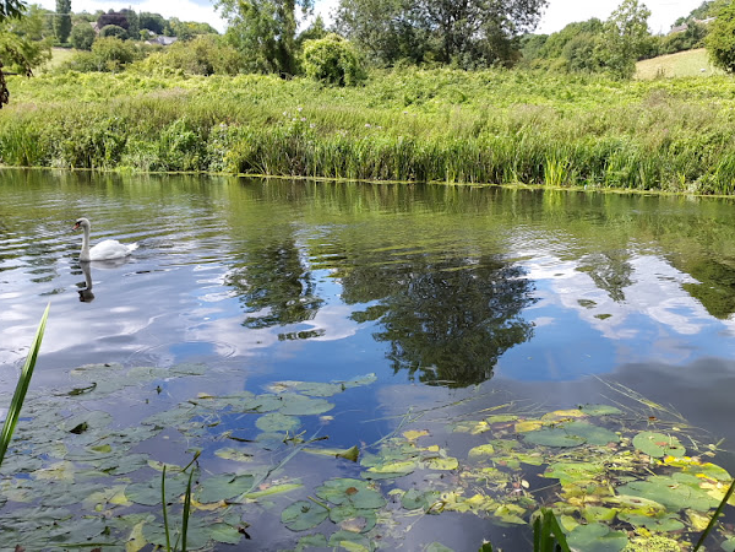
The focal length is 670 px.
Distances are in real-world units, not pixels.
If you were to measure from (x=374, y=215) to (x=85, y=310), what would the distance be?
625 cm

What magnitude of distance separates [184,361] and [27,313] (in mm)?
1930

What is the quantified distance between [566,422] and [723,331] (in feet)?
7.68

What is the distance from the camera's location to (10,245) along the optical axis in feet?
28.0

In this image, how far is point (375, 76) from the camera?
36.8m

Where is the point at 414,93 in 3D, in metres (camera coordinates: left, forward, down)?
(-2.18, 30.42, -8.34)

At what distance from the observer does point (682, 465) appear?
288cm

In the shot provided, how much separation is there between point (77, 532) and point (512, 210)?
10413 mm

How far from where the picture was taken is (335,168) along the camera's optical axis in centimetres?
1880

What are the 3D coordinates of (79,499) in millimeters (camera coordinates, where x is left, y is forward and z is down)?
(1133, 2712, 882)

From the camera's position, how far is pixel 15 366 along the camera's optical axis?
14.1 ft

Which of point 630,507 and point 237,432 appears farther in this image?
point 237,432

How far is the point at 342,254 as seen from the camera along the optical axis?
26.4ft

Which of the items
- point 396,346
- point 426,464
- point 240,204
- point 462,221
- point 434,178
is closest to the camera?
point 426,464

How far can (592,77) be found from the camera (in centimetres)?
3370

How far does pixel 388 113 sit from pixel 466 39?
102ft

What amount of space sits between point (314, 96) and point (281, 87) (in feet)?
10.7

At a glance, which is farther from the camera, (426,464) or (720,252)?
(720,252)

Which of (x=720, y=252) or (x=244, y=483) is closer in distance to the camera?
(x=244, y=483)

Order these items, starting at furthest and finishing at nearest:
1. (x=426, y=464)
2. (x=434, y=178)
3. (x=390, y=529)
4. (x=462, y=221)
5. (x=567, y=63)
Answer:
(x=567, y=63), (x=434, y=178), (x=462, y=221), (x=426, y=464), (x=390, y=529)

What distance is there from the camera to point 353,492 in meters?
2.72

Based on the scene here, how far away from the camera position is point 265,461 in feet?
9.98

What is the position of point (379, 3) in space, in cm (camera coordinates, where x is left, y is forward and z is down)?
(-89, 4915, -2011)
